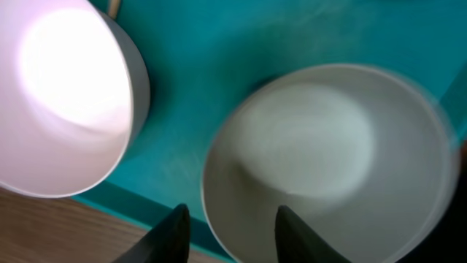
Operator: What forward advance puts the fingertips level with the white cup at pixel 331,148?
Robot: Around 6.3 centimetres.
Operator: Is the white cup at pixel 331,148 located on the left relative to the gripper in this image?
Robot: No.
